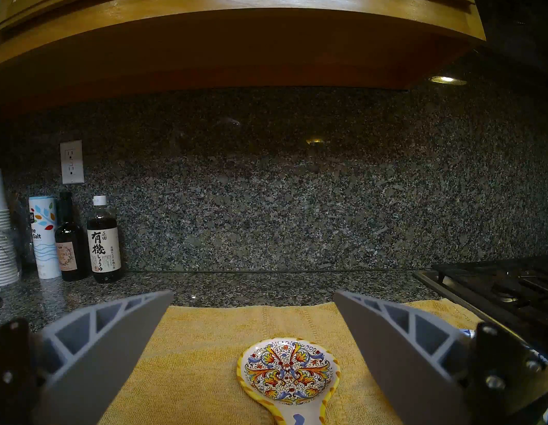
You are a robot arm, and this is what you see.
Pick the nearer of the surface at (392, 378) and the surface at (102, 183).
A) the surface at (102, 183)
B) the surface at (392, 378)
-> B
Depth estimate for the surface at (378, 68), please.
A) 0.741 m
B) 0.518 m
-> B
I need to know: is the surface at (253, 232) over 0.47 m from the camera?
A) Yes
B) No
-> A
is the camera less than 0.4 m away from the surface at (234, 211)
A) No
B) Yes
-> A
